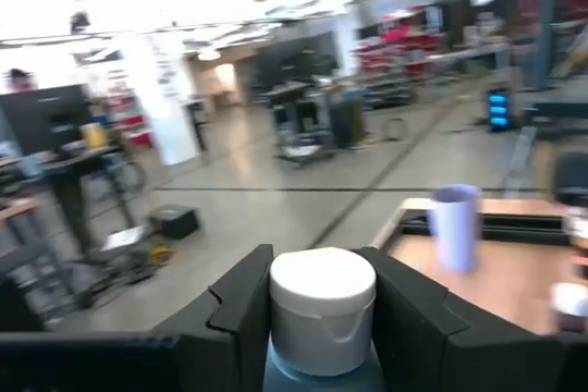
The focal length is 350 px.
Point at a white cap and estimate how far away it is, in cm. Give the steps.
Pixel: (321, 278)
Opposite edges: (270, 282), (375, 282)
Span in pixels = 375 - 270 = 105 px
Physical span ≈ 2.5 cm
Depth = focal length × physical span / span in pixels = 350 × 2.5 / 105 = 8.3 cm
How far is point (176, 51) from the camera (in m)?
5.59
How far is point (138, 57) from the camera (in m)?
5.26
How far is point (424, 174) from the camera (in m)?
3.20
